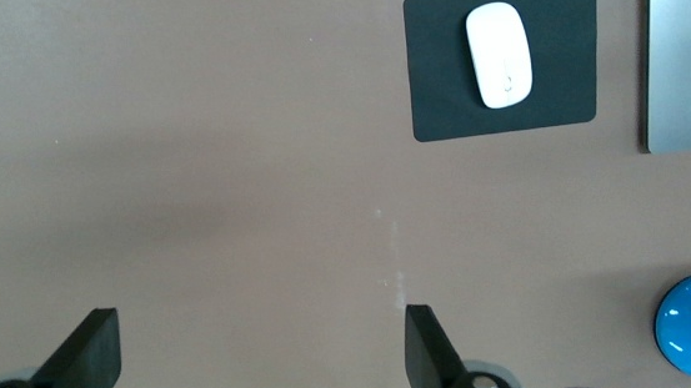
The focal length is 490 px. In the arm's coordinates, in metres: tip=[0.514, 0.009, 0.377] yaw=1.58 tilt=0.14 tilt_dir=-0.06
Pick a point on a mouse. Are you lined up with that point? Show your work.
Mouse: at (499, 54)
Where the gripper would land: (288, 111)
Error right in the image: about 0.223 m
Error up in the image: about 0.061 m
Image right, in the arm's axes = (cos(yaw), sin(yaw)) = (cos(1.58), sin(1.58)) = (-0.009, 1.000)
Image up, in the arm's axes = (-sin(yaw), cos(yaw)) = (-1.000, -0.009)
Move = error right * image right + error up * image up = 0.223 * (-0.009, 1.000) + 0.061 * (-1.000, -0.009) = (-0.063, 0.222) m
Goal = tip + move = (0.514, 0.009) + (-0.063, 0.222) = (0.451, 0.231) m
Distance to move = sqrt((-0.063)^2 + 0.222^2) = 0.231 m
Lined up (within 0.02 m)? 0.231 >= 0.02, so no
